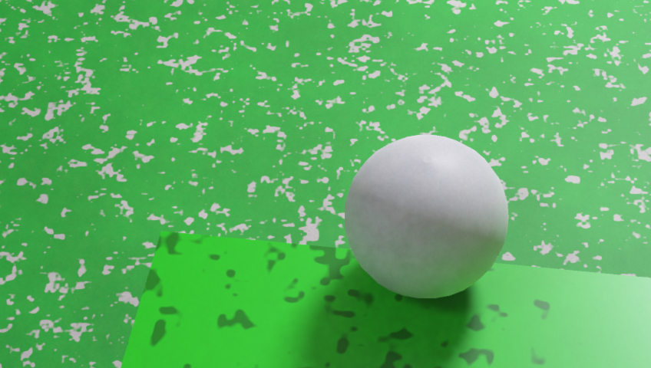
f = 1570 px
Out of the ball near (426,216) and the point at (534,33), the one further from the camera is the point at (534,33).
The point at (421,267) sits 0.432 meters from the camera.
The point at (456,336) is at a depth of 0.450 meters.
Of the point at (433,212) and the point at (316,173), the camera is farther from the point at (316,173).
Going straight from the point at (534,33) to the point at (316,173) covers 0.098 meters.
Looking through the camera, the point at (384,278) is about 0.440 meters away.
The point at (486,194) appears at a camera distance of 0.434 meters.
